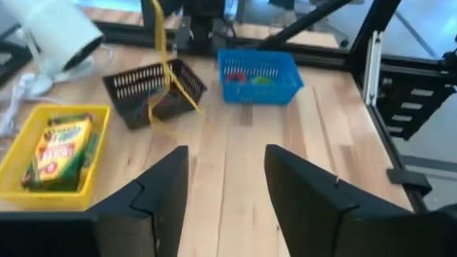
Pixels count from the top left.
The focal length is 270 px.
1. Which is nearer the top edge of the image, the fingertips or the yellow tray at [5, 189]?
the fingertips
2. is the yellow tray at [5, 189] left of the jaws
yes
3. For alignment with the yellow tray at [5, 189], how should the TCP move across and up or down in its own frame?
left 0.257 m / down 0.148 m
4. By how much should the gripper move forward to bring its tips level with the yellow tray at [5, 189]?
about 0.177 m
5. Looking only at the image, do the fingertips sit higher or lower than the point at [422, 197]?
higher
